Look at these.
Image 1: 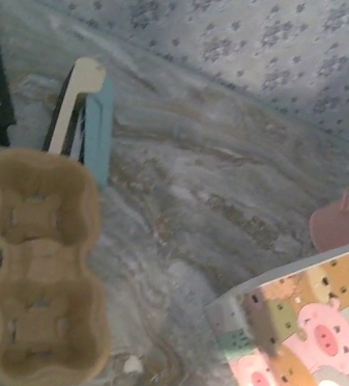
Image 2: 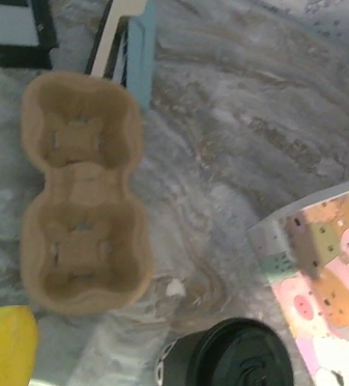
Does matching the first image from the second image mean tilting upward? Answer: yes
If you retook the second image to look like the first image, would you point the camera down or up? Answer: up
